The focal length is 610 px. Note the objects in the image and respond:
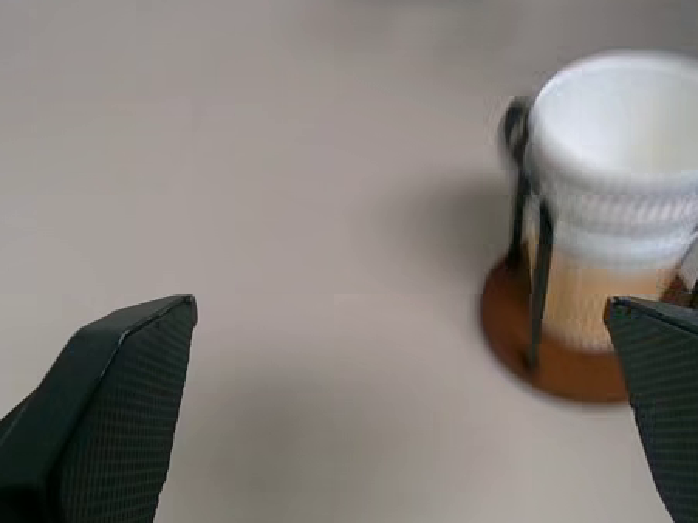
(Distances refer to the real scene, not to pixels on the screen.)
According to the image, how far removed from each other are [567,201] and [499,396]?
110 mm

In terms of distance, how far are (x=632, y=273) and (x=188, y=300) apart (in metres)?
0.215

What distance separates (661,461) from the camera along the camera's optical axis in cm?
8.8

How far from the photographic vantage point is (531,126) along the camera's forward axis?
0.249 metres

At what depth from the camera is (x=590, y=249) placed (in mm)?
254

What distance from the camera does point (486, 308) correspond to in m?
0.331

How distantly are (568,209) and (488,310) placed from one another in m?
0.096

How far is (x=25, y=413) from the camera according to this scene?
2.48 inches

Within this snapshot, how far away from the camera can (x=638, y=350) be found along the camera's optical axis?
0.095 metres

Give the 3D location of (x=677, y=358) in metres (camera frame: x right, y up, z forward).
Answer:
(0.045, -0.013, 0.084)

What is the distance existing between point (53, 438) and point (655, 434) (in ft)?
0.266

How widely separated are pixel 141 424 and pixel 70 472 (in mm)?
17

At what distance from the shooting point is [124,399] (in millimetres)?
72

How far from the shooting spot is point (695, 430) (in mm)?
79

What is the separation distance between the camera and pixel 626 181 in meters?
0.224

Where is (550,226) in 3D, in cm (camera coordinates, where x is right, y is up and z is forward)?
(8.2, 1.4, 25.2)

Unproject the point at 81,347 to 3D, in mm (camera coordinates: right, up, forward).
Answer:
(-33, -11, 73)
